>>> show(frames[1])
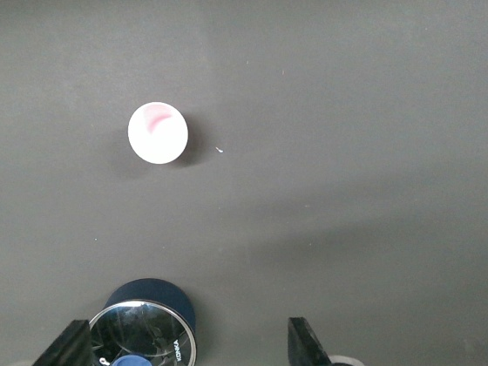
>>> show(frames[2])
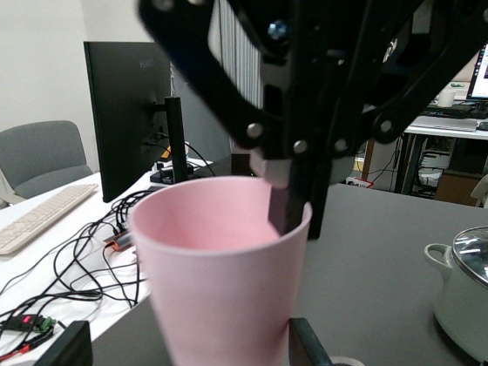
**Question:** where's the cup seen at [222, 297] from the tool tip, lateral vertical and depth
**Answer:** Right 0.6 inches, then up 1.4 inches, then back 1.5 inches.

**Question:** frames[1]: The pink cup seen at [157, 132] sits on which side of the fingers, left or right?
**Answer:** Left.

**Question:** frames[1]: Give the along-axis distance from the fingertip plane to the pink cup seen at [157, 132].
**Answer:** Roughly 13.8 inches.

